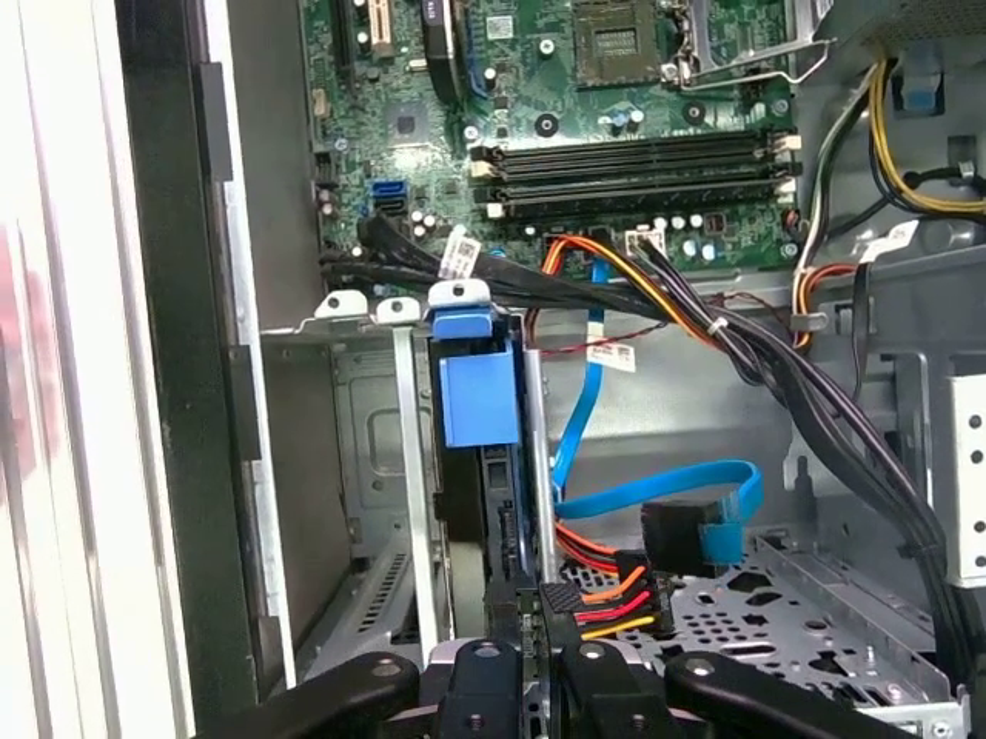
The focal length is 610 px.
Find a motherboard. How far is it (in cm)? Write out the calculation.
Position in the image: (515, 122)
Endpoints: (313, 135), (795, 135)
Span in pixels = 795 − 313 = 482 px
Physical span ≈ 24.0 cm
Depth = focal length × physical span ÷ span in pixels = 610 × 24.0 ÷ 482 = 30.4 cm
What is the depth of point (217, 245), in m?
0.16
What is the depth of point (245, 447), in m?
0.17
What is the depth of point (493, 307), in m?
0.18
